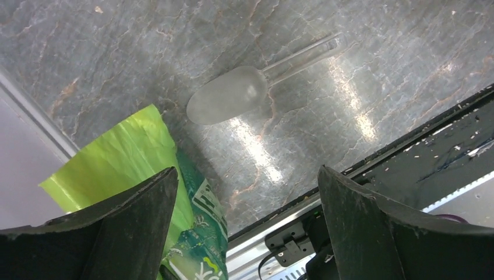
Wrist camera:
left/right shift for the translucent scoop at (233, 93) - left by 2.1 centimetres
the translucent scoop at (233, 93) camera depth - 35.4 centimetres
